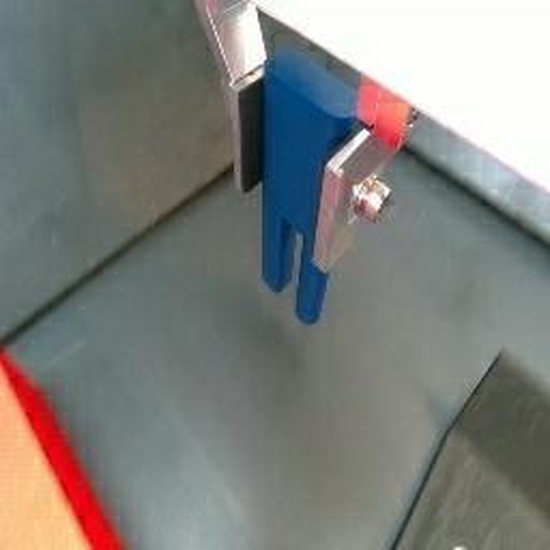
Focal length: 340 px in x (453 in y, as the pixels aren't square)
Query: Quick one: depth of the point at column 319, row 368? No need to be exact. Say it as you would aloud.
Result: twenty centimetres
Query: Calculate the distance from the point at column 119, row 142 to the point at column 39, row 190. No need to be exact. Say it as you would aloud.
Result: five centimetres
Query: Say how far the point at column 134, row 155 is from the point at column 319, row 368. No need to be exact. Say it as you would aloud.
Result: sixteen centimetres
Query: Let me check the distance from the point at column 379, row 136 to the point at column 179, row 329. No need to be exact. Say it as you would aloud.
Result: fifteen centimetres
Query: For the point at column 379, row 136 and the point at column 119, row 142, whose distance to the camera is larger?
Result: the point at column 119, row 142
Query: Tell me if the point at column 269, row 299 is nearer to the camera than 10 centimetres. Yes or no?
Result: no
